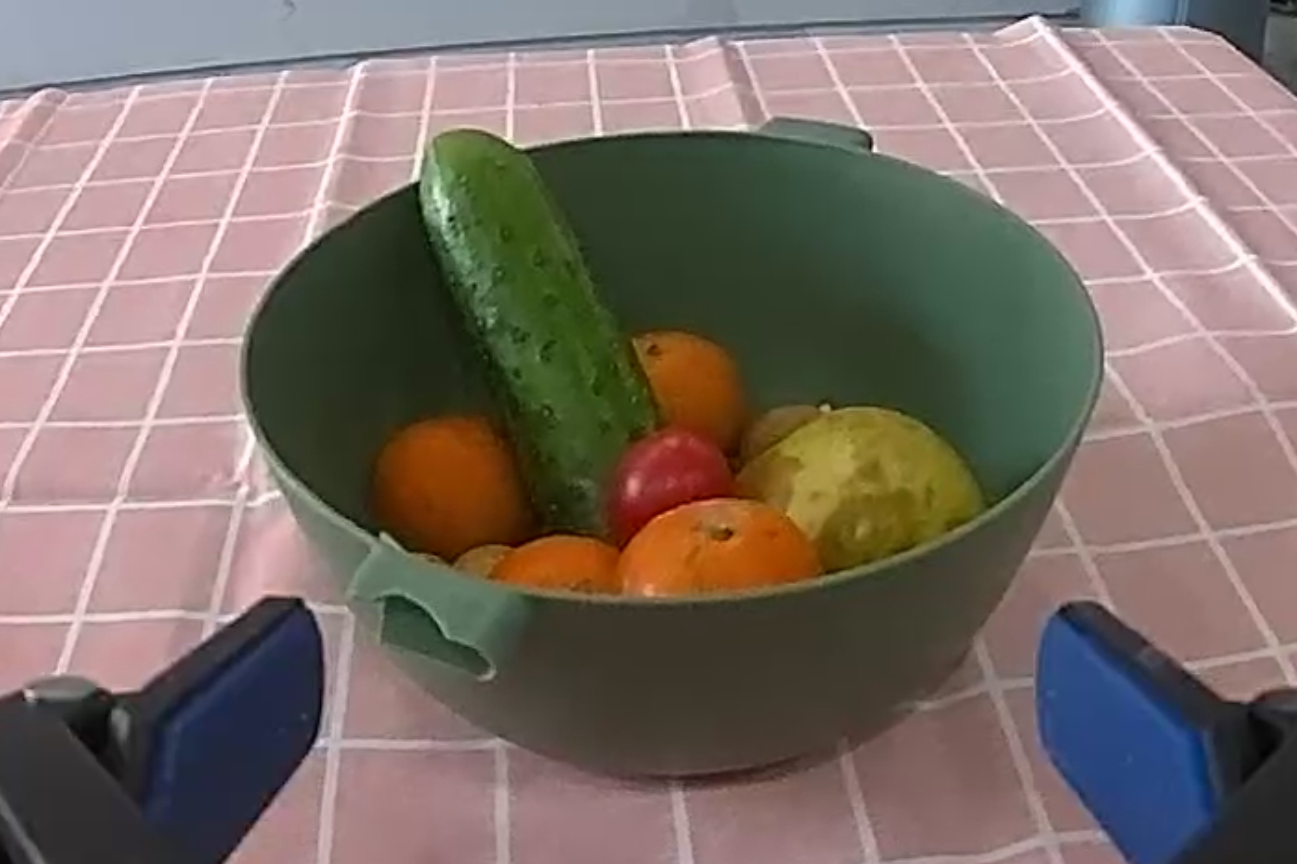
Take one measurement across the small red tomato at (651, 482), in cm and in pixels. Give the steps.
Actual size ≈ 2.9 cm
Endpoints: (602, 505), (722, 450)
Size in pixels = √((722 − 602)² + (505 − 450)²) = 132 px
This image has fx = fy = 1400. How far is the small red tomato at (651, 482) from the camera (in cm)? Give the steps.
Depth = focal length × actual size / size in pixels = 1400 × 2.9 / 132 = 30.8 cm
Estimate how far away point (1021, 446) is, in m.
0.330
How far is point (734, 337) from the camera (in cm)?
41.0
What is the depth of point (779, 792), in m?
0.292
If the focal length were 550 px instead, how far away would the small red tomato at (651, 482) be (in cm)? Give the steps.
Depth = focal length × actual size / size in pixels = 550 × 2.9 / 132 = 12.1 cm
